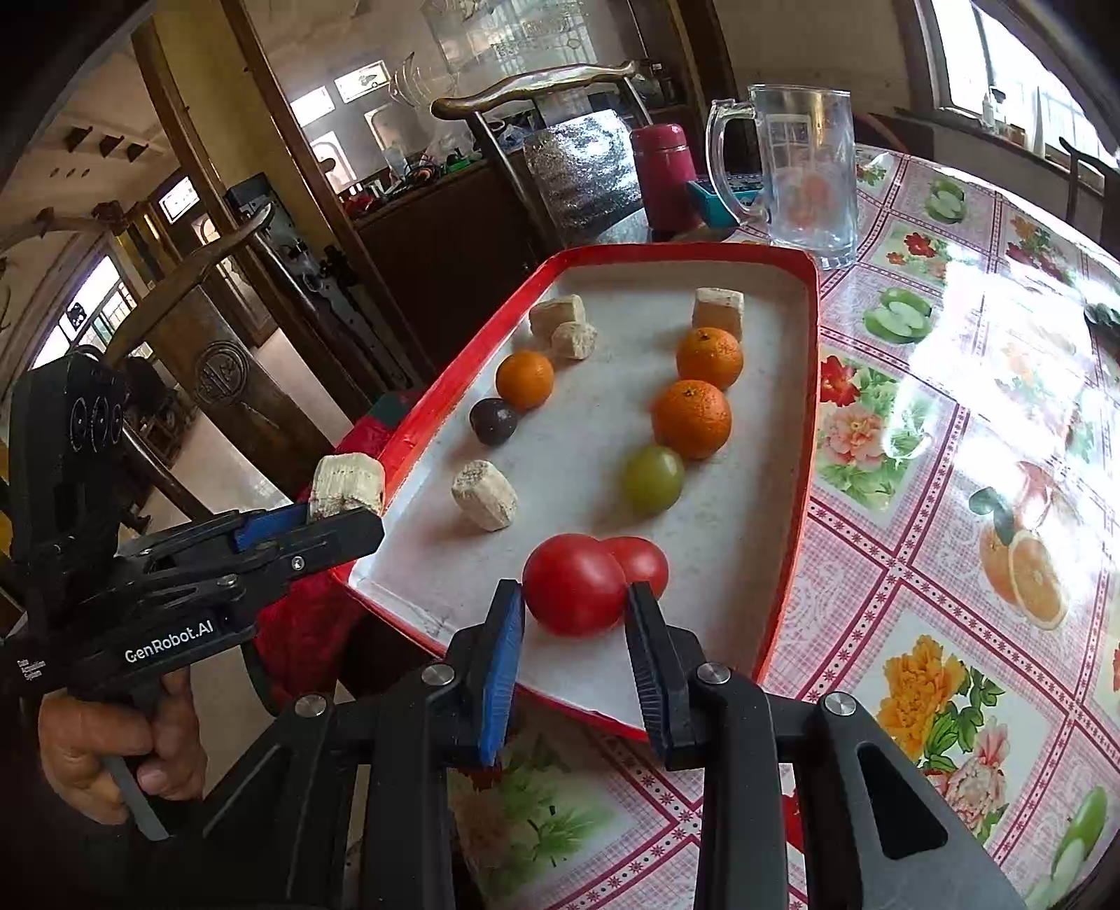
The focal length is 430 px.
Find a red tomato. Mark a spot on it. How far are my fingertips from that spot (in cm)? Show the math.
Where the fingertips would meet: pixel (574, 600), depth ~ 12.9 cm
Red tomato: pixel (573, 586), depth ~ 11.0 cm
Ahead = object depth - fingertip depth = 11.0 - 12.9 = -1.9 cm
Right of the fingertips ~ 0.0 cm
Down from the fingertips ~ -0.9 cm
Distance = sqrt(ahead**2 + right**2 + down**2) = sqrt((-1.9)**2 + 0.0**2 + (-0.9)**2) = 2.1 cm
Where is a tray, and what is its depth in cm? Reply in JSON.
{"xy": [729, 538], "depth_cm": 16.3}
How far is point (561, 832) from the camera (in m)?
0.113
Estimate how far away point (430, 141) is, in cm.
93.6
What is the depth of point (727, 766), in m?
0.053
